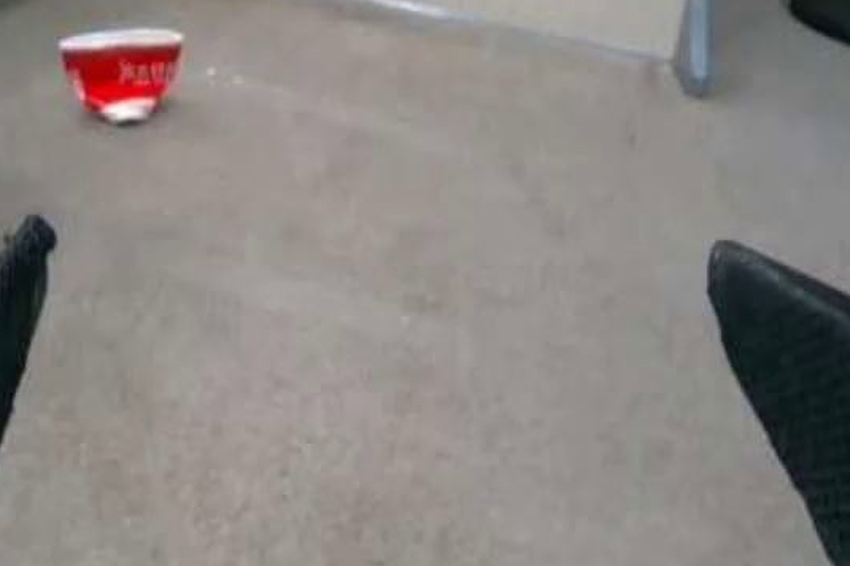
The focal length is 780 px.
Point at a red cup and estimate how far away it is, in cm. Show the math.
Location: (123, 69)
Opposite edges: (67, 76), (173, 76)
Size in the image = 173 − 67 = 106 px
Physical size ≈ 13.6 cm
Depth = focal length × physical size ÷ size in the image = 780 × 13.6 ÷ 106 = 100.1 cm
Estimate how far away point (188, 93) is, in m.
1.116
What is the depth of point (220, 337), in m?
0.710
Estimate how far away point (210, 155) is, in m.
0.977
